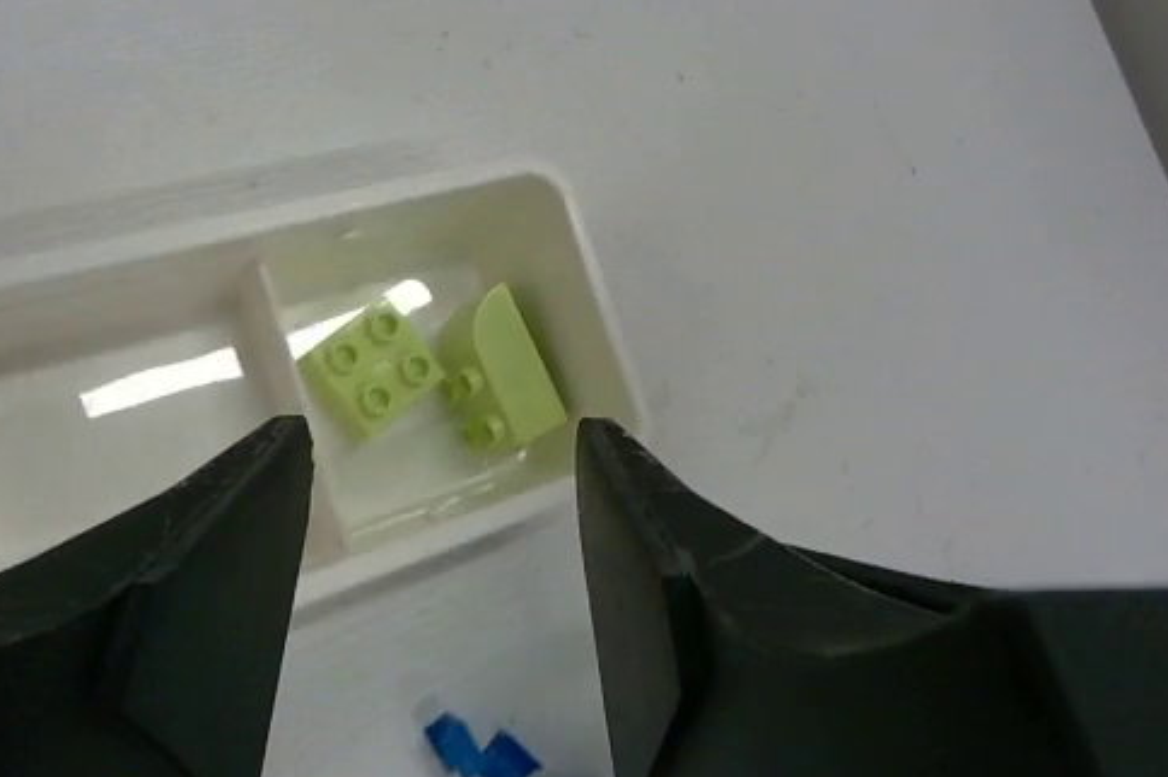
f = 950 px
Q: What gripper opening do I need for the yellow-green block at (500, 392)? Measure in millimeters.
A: Around 31 millimeters across.
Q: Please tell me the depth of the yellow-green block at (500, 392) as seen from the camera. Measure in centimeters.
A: It's 28.6 centimeters away.
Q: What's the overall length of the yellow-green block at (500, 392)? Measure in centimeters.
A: I'd guess 4.5 centimeters.
